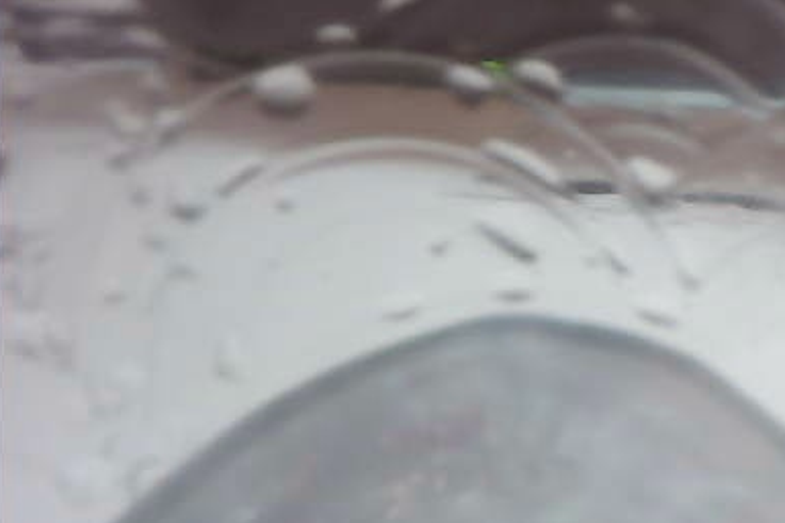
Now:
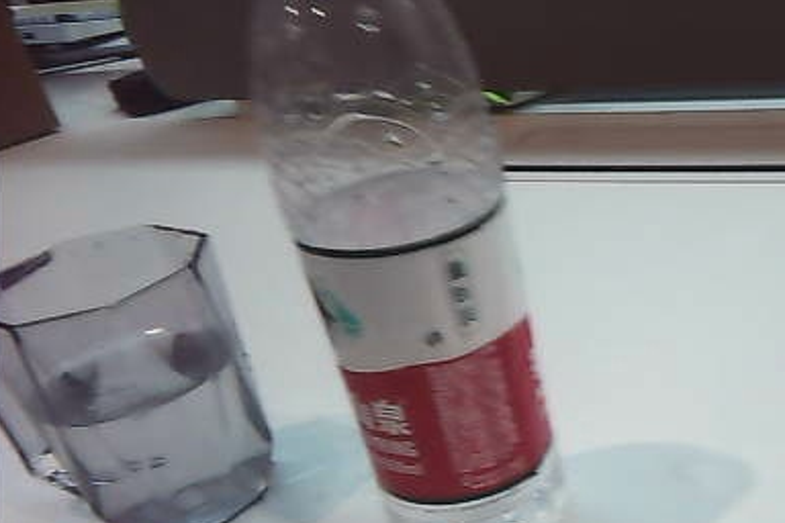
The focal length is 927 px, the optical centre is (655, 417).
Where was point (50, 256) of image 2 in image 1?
out of view
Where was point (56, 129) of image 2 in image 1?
out of view
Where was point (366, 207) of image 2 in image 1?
out of view
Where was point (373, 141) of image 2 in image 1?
out of view
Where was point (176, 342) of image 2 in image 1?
out of view
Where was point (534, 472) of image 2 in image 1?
out of view
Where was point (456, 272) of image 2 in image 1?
out of view
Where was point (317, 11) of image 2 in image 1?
out of view
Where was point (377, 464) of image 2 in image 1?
out of view
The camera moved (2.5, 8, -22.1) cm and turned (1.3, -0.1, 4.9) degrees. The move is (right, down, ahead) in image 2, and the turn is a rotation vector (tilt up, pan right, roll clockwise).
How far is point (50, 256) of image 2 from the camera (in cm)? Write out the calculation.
Same point in image 1: out of view, so can't triangulate
Depth ≈ 34.8 cm
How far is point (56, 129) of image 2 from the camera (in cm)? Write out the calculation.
Same point in image 1: out of view, so can't triangulate
Depth ≈ 95.5 cm
